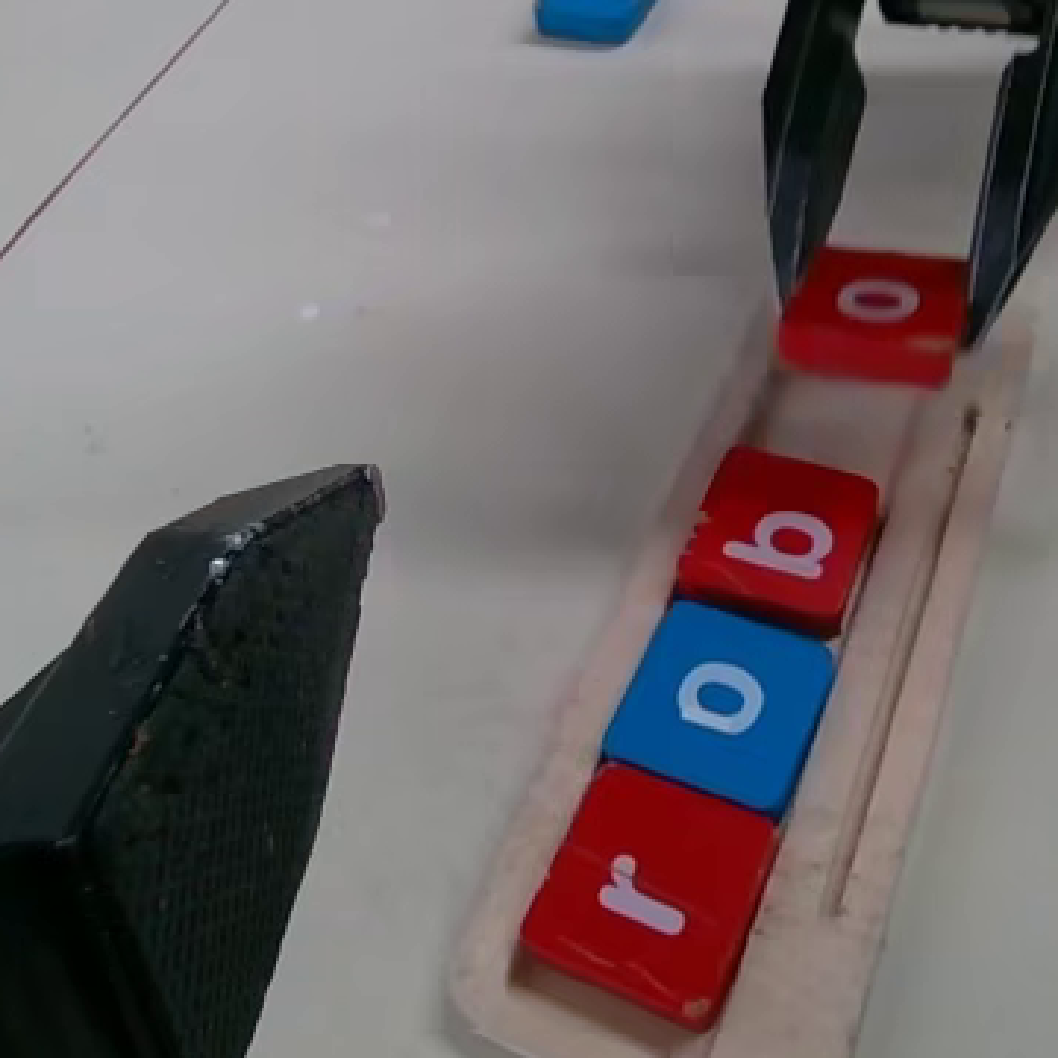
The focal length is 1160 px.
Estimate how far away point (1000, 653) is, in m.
0.19
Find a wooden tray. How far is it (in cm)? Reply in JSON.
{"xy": [774, 1056], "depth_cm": 15.7}
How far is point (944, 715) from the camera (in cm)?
18.8
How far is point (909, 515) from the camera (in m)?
0.21
